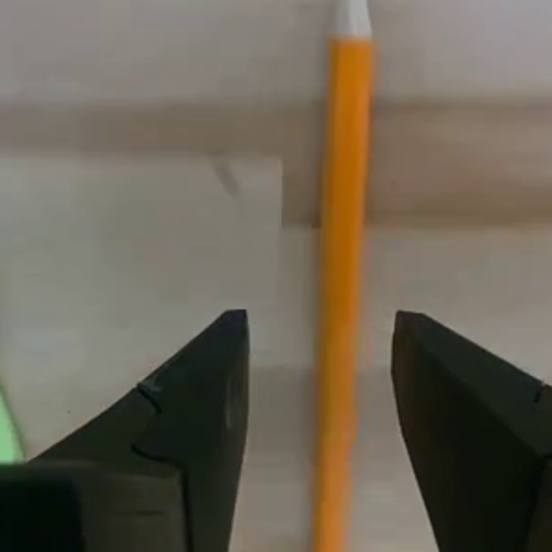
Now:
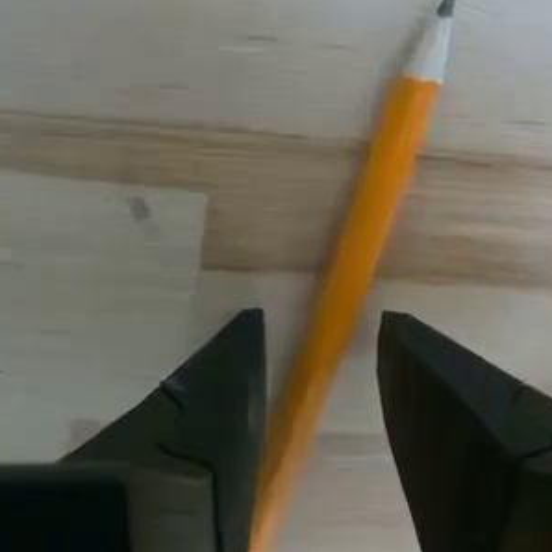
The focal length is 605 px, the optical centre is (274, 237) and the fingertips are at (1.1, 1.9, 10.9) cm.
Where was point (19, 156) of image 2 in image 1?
[132, 143]
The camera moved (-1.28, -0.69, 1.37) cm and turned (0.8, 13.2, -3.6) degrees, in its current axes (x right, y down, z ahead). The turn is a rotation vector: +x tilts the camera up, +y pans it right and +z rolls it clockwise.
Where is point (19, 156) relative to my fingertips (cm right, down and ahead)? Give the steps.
Match in image 1: (132, 143)
Lens distortion: small
Corrected for the turn = (132, 143) rotated by (-0.8, -13.2, 3.6) degrees = (-19, 130)
Parallax in x = -19 - 19 = -38 px
Pixels from centre = -19 - 274 = -293 px
Depth = (focal length * move right - pixels from centre * move ahead) / parallax = (605 * (-1.28) - (-293) * 1.37) / (-38) = (-774.4 - (-401.41)) / (-38) = -372.99 / (-38) = 9.8 cm
Right of the camera = (x - centre x) * depth / focal length = (19 - 274) * 9.8 / 605 = -4.1 cm
Down from the camera = (y - centre y) * depth / focal length = (156 - 237) * 9.8 / 605 = -1.3 cm
From the fingertips = (right, down, depth) - fingertips = (-4.1, -1.3, 9.8) - (1.1, 1.9, 10.9) = (-5.2, -3.2, -1.1) cm
Would closing now pinch that exact spot? no
